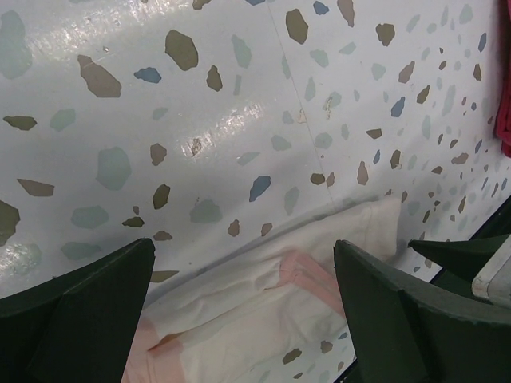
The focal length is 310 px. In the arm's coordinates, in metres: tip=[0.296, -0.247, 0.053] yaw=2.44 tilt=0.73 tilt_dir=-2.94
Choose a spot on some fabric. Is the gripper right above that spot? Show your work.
Fabric: pixel (270, 301)
Going straight down, the gripper lands at: (210, 217)
Gap right in the picture: about 0.034 m
Gap up in the picture: about -0.063 m
Picture right, in the arm's axes = (cos(yaw), sin(yaw)) = (cos(2.44), sin(2.44)) = (-0.764, 0.645)
Picture up, in the arm's axes = (-sin(yaw), cos(yaw)) = (-0.645, -0.764)
Move = gap right * picture right + gap up * picture up = 0.034 * (-0.764, 0.645) + (-0.063) * (-0.645, -0.764) = (0.015, 0.070) m
Goal = tip + move = (0.296, -0.247) + (0.015, 0.070) = (0.311, -0.177) m
Distance to move = sqrt(0.015^2 + 0.070^2) = 0.072 m
Lined up (within 0.02 m)? 0.072 >= 0.02, so no
